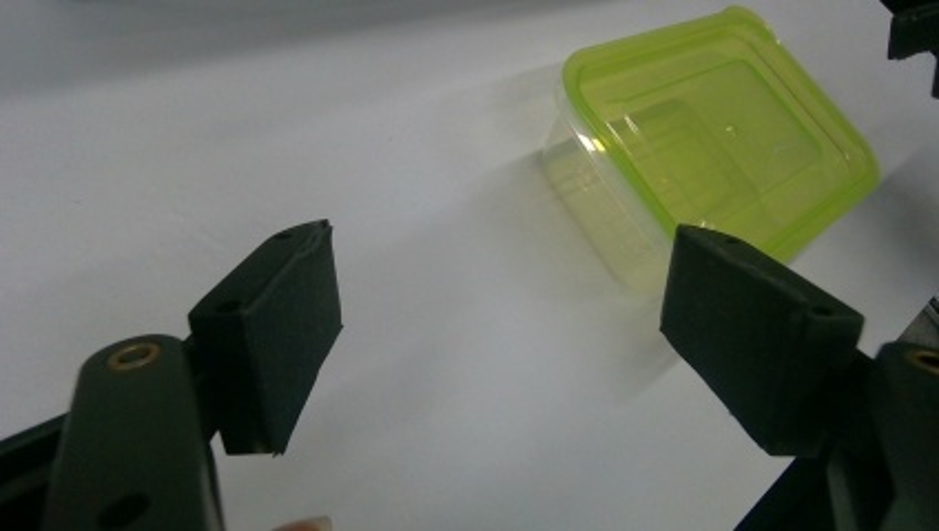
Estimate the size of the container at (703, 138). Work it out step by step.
Physical span ≈ 11.6 cm
Edges: (602, 45), (783, 259)
Span in pixels = √((783 - 602)² + (259 - 45)²) = 280 px
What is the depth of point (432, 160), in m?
0.207
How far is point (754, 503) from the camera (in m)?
0.192
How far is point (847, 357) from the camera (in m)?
0.074
